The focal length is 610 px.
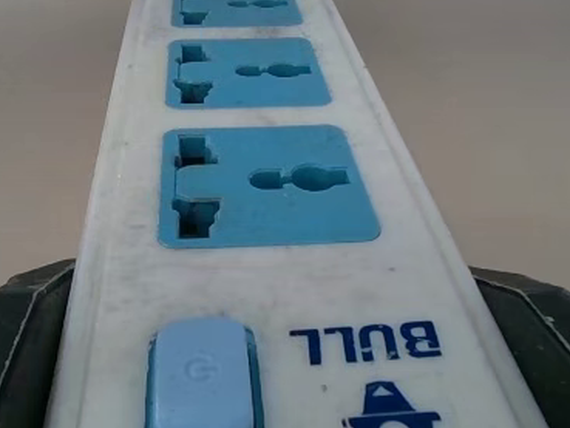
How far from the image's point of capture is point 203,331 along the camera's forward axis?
6.9 cm

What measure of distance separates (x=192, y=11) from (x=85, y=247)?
0.288ft

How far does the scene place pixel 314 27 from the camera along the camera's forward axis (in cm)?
14.7

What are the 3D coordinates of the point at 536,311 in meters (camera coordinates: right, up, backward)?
(0.030, -0.012, -0.077)

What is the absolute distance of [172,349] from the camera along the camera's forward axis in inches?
2.65

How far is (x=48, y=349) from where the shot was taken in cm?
7.2

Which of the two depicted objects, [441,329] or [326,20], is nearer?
[441,329]

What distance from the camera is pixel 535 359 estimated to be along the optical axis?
2.95 inches

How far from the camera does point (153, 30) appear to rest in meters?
0.142

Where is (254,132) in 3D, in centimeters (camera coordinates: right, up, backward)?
(-0.6, 1.5, -10.9)

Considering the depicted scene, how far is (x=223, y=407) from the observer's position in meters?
0.064

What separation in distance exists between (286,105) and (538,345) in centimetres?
6.3

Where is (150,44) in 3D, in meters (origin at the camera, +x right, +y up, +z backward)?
(-0.031, 0.039, -0.137)

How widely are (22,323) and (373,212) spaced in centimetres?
5.2

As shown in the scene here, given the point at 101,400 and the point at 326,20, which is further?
the point at 326,20

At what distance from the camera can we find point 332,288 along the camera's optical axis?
0.080 metres

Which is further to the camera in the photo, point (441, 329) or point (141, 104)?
point (141, 104)

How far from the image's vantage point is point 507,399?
0.229 feet

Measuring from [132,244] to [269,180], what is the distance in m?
0.028
